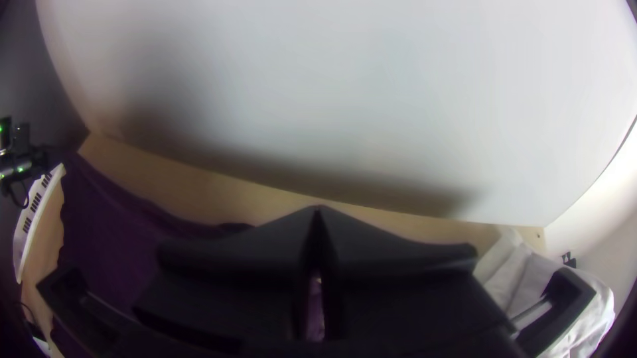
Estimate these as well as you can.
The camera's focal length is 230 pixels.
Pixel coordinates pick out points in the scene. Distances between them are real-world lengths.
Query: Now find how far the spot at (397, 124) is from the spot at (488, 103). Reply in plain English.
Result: A straight line from the spot at (488, 103) to the spot at (397, 124) would be 14.6 cm long.
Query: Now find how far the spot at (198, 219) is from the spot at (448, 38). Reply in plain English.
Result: A straight line from the spot at (448, 38) to the spot at (198, 219) would be 41.1 cm long.
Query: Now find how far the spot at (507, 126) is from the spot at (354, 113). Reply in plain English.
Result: A straight line from the spot at (354, 113) to the spot at (507, 126) would be 25.4 cm long.
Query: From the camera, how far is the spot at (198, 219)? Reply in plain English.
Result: Along the camera's viewing axis, the spot at (198, 219) is 29.1 cm out.
